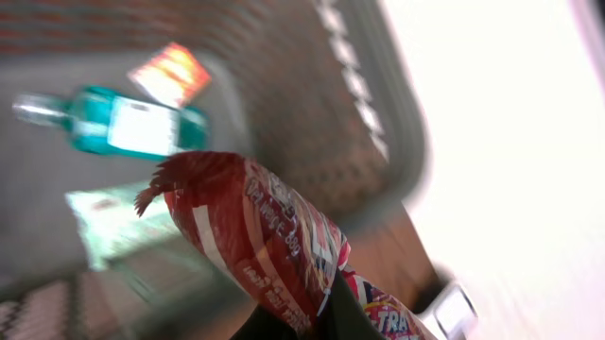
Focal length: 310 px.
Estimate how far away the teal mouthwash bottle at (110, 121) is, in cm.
33.9
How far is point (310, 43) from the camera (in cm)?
33.2
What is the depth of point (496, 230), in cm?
54.6
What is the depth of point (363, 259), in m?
0.575
